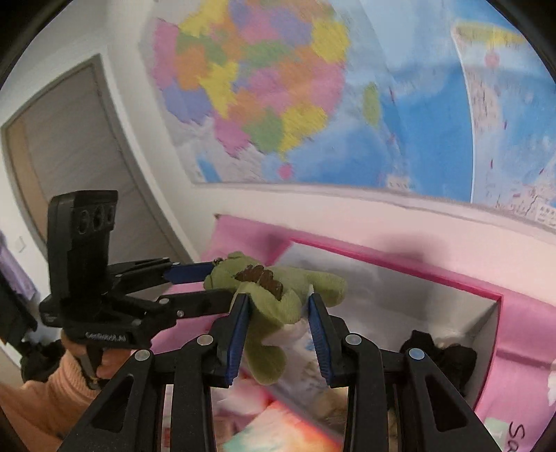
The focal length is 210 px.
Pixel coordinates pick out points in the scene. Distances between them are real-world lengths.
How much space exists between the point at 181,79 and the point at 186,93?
4.3 centimetres

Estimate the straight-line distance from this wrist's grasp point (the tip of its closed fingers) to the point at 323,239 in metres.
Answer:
0.261

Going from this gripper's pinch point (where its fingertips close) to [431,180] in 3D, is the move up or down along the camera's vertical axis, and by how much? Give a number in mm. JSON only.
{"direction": "up", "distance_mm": 101}

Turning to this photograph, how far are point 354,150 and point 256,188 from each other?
24.9cm

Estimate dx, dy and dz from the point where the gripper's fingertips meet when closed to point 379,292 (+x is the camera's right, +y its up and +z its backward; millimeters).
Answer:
(120, -24, -104)

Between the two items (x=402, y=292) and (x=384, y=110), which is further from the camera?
(x=402, y=292)

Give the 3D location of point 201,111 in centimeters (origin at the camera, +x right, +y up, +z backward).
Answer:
(-17.6, 29.3, -39.1)

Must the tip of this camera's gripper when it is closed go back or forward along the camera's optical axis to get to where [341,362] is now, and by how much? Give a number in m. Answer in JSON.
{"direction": "back", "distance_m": 0.062}

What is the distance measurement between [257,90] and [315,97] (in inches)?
4.08

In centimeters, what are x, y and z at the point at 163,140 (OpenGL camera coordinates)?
(-45.0, 39.3, -67.7)

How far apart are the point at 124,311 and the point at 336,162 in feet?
0.893

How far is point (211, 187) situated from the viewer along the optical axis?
1.967 feet

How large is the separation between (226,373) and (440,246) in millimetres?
266

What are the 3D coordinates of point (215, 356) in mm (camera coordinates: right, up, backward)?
(-24, -44, -71)

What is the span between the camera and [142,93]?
566 mm

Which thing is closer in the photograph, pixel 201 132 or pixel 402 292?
pixel 402 292

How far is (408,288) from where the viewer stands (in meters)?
0.199

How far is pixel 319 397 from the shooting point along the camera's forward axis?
0.586 feet

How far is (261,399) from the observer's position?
0.550 feet

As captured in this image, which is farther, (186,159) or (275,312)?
(186,159)

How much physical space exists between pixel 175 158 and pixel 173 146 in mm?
57

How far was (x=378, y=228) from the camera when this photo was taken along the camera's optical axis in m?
0.273

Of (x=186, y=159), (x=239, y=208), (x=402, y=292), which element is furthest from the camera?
(x=186, y=159)

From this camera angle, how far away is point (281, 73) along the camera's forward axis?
0.216 metres

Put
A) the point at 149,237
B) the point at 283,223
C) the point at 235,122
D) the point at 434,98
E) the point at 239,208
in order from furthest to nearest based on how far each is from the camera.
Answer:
1. the point at 149,237
2. the point at 239,208
3. the point at 283,223
4. the point at 235,122
5. the point at 434,98

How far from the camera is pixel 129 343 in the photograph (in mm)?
86

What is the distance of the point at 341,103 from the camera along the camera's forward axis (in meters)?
0.196
